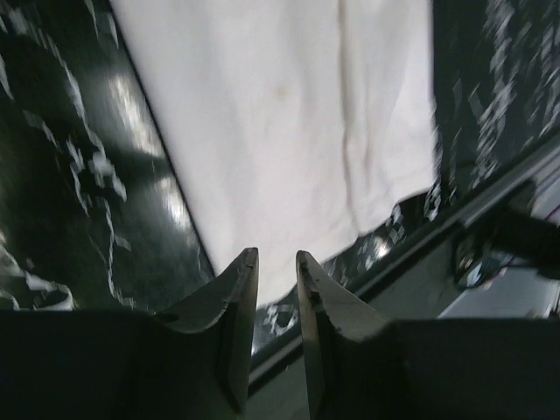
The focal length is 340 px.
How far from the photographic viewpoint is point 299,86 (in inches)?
9.05

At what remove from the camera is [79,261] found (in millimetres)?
192

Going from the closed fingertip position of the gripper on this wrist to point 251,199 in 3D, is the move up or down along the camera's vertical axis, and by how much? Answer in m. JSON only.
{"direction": "up", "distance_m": 0.028}

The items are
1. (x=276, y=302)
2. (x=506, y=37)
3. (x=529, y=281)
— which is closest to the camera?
(x=276, y=302)

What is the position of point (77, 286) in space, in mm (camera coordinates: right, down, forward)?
(-118, 42, 196)

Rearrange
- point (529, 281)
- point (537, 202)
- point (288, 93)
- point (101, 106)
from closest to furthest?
point (101, 106) < point (288, 93) < point (537, 202) < point (529, 281)

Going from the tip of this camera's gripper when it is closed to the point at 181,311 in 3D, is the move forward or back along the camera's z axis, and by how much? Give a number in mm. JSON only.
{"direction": "back", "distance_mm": 70}

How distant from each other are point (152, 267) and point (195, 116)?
0.098m

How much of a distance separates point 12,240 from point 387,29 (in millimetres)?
283

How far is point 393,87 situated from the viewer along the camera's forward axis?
0.284m

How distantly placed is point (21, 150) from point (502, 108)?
1.522 ft

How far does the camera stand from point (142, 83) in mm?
182

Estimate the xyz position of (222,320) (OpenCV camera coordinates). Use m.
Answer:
(-0.013, 0.023, 0.073)

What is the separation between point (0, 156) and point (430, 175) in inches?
13.60

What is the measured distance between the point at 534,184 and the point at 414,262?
26.8 centimetres

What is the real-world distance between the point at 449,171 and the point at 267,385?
29.4cm

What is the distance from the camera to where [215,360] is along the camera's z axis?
0.063 meters

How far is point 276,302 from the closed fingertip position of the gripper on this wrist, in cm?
15.1

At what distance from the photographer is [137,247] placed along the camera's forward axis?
0.208 m

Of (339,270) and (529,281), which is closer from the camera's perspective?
(339,270)

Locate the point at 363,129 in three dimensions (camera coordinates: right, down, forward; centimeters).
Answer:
(6.6, -6.7, 27.3)

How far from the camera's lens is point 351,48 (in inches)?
9.65

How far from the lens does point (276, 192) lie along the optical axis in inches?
9.78

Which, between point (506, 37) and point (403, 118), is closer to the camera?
point (403, 118)

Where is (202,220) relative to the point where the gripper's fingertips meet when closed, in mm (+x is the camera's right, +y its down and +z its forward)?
(-50, -15, 75)

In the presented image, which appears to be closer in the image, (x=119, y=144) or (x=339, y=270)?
(x=119, y=144)

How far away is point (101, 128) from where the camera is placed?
0.583 feet
